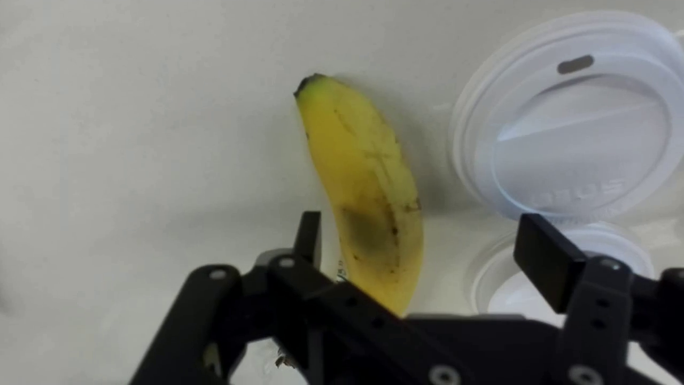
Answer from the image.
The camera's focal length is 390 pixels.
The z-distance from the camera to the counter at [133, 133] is 7.4 in.
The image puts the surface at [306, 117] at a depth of 6.3 in.
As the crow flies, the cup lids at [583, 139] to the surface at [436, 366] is 4.8 in.
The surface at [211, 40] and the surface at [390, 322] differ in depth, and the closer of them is the surface at [390, 322].
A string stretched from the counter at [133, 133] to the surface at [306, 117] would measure 3.5 in.
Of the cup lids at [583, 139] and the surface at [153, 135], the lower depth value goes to the cup lids at [583, 139].
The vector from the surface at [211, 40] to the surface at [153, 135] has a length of 2.3 in.
